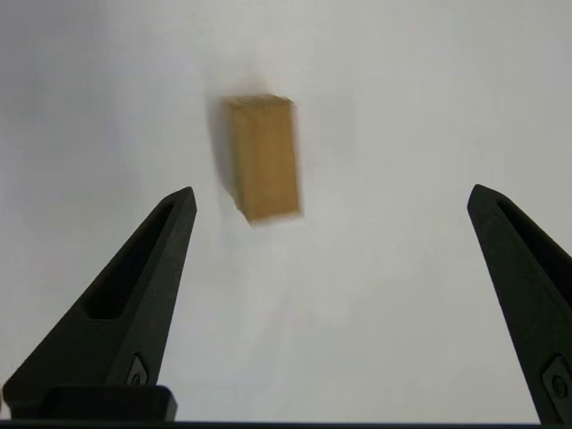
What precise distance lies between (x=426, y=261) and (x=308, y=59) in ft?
0.686

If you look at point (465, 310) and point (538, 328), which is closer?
point (538, 328)

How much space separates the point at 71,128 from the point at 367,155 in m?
0.201

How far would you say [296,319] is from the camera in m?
0.325

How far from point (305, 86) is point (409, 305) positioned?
0.739 feet

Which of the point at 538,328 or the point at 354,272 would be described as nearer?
the point at 538,328

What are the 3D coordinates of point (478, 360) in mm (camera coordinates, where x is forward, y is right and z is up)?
(424, 218, -164)

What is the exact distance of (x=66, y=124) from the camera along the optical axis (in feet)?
0.741

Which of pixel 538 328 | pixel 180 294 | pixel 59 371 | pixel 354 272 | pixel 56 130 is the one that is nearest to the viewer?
pixel 59 371

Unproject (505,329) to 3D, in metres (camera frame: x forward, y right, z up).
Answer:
(0.421, 0.246, -0.129)

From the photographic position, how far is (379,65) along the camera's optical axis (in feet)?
0.906

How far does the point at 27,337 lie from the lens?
0.256 metres

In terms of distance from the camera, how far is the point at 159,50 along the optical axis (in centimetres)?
22.9

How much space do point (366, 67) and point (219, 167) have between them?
12.6 centimetres

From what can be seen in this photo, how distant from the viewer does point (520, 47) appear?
1.010ft

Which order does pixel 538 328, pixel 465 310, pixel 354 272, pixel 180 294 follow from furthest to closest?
1. pixel 465 310
2. pixel 354 272
3. pixel 180 294
4. pixel 538 328

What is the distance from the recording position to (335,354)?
353 mm

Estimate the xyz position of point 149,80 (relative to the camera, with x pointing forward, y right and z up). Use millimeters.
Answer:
(232, -82, 80)

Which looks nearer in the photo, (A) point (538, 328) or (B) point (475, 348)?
(A) point (538, 328)

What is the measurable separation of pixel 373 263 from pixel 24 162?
10.30 inches

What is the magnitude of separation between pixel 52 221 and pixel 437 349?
0.368 metres

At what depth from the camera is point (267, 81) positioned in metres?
0.255

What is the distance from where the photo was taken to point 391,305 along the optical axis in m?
0.355
